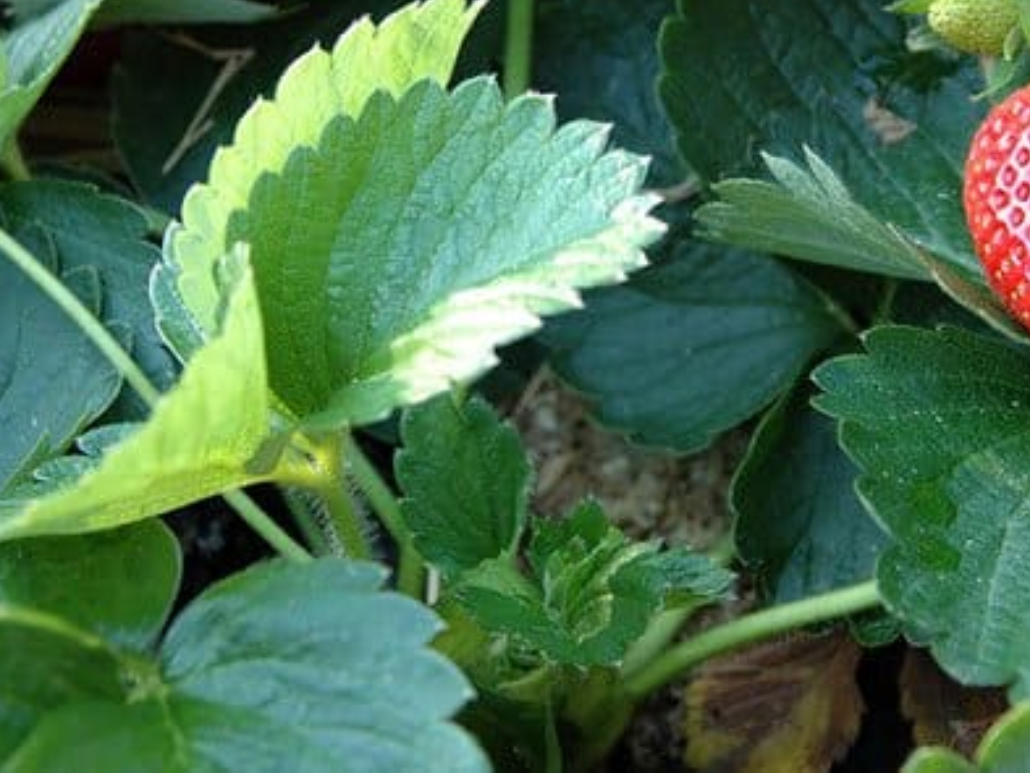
I'm about to grab the plant stalk at (x=750, y=632). How wide is it, in inches?
0.1
How far back from the lens is the plant stalk at (x=750, y=632), in inches?
12.8
